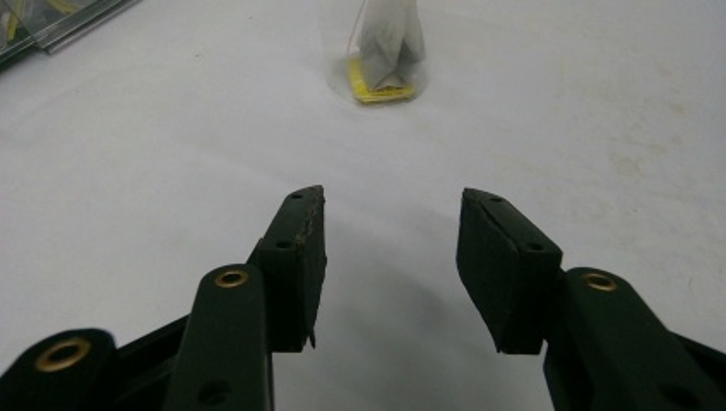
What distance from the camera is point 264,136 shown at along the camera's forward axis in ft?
0.532

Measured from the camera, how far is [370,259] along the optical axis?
12.7 centimetres

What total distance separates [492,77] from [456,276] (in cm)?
11.1

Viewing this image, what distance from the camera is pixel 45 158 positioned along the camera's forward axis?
0.512 feet

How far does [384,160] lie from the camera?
0.153 meters

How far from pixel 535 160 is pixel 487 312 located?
0.092 metres

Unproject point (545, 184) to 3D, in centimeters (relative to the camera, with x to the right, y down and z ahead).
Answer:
(7.2, -0.8, 14.5)

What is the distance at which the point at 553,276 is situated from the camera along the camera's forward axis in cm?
7.0

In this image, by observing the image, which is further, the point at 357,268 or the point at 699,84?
the point at 699,84

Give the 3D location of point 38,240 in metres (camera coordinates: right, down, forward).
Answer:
(-0.117, 0.013, 0.133)

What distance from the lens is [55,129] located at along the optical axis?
166 mm

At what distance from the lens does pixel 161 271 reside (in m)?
0.126

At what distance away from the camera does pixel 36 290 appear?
4.81 inches

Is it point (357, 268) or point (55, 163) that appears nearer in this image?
point (357, 268)

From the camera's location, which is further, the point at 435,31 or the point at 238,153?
the point at 435,31

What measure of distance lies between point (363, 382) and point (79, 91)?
0.190m

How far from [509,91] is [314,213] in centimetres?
13.3

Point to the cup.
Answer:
[387,50]
